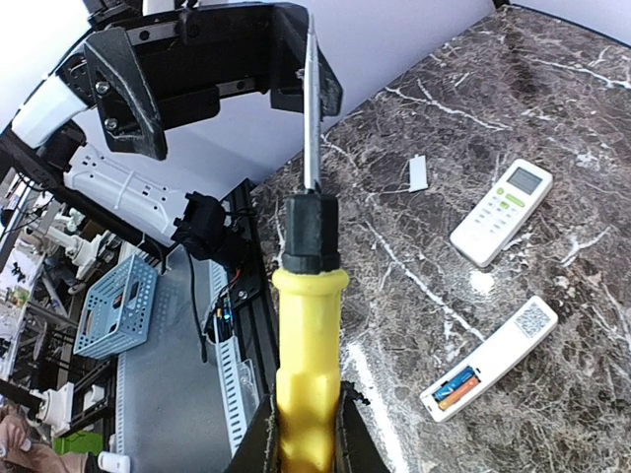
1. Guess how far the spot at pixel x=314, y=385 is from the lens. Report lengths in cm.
7.6
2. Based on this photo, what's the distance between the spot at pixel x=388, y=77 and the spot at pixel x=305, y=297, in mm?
671
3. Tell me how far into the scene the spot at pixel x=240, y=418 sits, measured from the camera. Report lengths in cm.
41.7
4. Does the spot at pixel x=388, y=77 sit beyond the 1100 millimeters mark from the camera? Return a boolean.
False
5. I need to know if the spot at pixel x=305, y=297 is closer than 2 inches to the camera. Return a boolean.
False
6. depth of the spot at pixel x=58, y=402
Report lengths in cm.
71.3
